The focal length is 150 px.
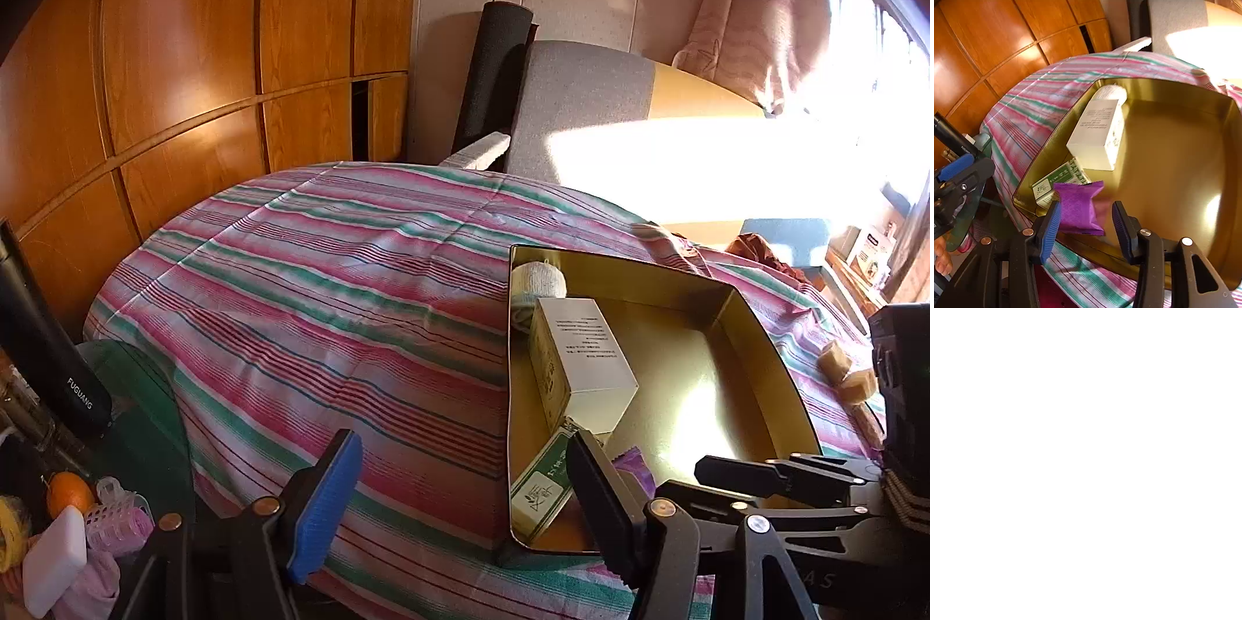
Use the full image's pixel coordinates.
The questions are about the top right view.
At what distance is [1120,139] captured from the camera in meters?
0.216

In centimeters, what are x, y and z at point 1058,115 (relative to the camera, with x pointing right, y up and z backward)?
(-6.7, 9.0, -32.5)

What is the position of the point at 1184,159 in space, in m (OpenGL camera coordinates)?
(0.135, -0.005, -0.171)

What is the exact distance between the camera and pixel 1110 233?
14.9 cm

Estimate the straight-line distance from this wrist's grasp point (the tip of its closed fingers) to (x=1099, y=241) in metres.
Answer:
0.059

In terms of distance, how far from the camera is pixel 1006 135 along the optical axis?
0.361 meters

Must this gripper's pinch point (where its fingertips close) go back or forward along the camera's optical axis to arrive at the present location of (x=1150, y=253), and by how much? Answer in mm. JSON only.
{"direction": "back", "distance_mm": 73}

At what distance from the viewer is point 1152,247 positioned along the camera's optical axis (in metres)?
0.057

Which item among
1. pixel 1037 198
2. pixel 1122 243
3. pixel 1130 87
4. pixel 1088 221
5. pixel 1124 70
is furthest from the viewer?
pixel 1124 70

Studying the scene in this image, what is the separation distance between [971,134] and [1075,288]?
0.849 m

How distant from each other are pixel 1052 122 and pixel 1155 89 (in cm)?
22.6

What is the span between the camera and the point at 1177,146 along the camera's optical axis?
186 millimetres

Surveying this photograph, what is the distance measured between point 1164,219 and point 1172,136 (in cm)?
12.6

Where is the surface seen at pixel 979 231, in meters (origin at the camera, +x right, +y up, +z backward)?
(-0.554, -0.384, -0.508)

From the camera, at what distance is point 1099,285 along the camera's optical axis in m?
0.112

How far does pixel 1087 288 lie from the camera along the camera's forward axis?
0.371ft

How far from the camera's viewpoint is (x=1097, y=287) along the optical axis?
0.364ft

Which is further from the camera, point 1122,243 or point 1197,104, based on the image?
point 1197,104

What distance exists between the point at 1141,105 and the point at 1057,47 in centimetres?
87.0

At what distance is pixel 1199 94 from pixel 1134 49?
59.6cm

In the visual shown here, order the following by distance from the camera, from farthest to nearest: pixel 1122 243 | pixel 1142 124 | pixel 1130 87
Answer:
pixel 1130 87, pixel 1142 124, pixel 1122 243

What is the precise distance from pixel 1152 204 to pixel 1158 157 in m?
0.067

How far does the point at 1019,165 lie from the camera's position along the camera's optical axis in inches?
10.41

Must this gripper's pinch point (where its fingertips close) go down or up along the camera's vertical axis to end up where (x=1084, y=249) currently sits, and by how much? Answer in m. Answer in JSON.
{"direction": "down", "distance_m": 0.045}

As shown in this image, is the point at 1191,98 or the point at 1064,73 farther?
the point at 1064,73

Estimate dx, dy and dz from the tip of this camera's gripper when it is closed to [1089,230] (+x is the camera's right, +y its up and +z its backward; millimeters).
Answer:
(3, -36, -16)

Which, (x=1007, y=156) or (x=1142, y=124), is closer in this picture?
(x=1142, y=124)
